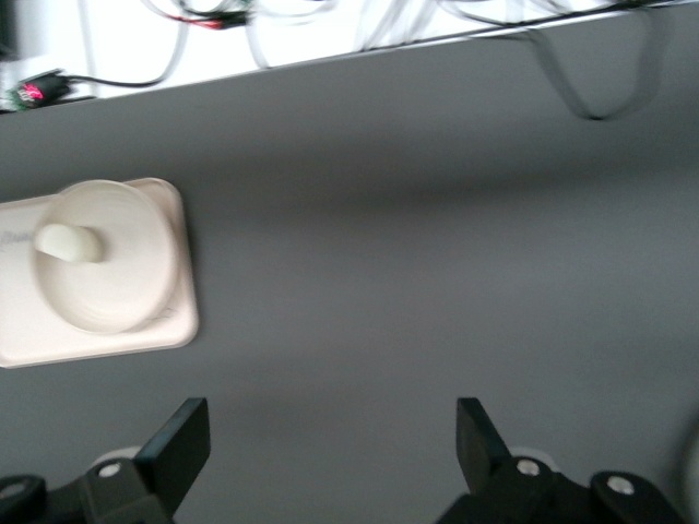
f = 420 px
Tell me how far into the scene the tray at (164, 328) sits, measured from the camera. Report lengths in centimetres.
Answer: 56.4 cm
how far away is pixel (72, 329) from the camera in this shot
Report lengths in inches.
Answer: 22.3 in
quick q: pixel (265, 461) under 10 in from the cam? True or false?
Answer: false
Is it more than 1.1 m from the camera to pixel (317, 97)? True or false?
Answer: false
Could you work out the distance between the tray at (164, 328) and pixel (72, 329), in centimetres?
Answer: 12.6 cm
